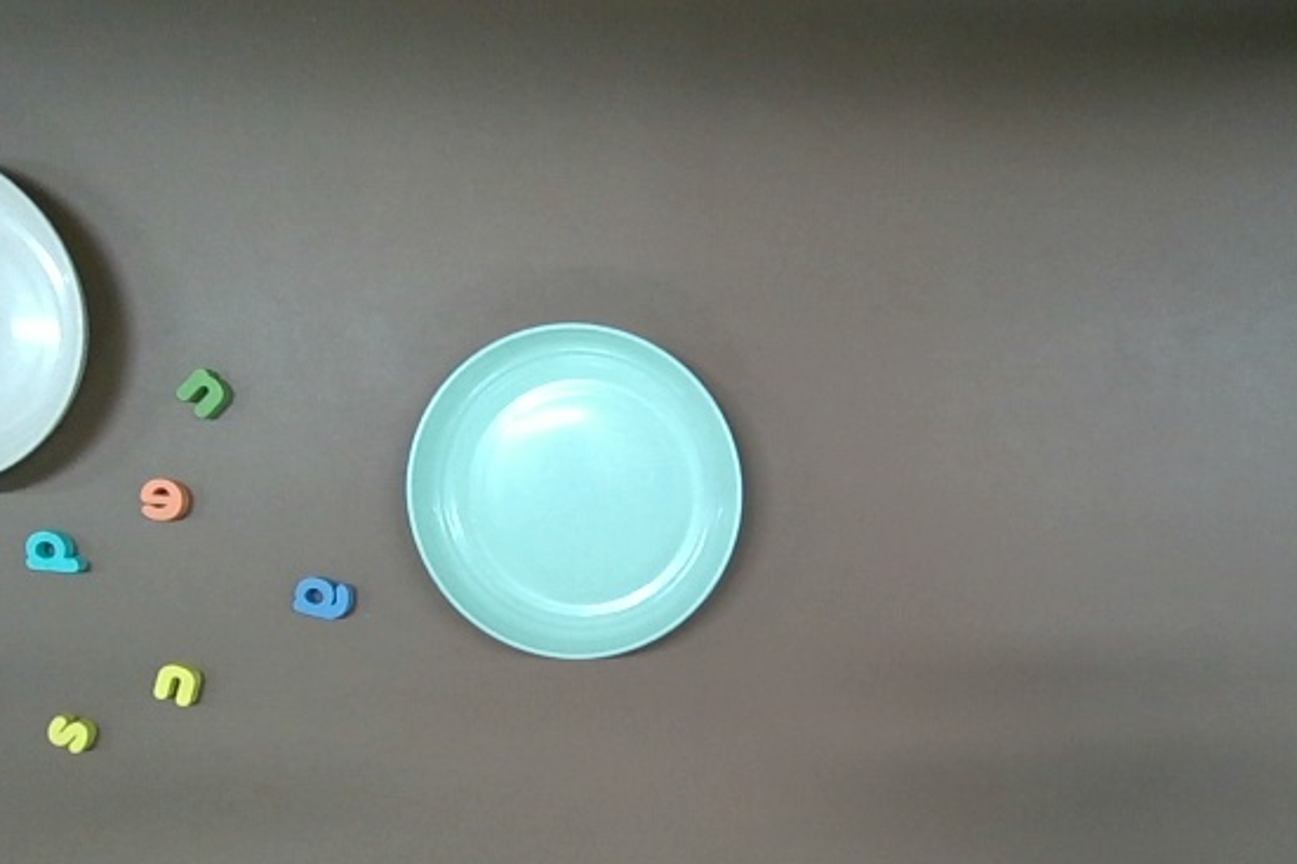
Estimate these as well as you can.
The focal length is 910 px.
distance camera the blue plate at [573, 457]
55.9 cm
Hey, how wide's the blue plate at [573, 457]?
19.8 cm
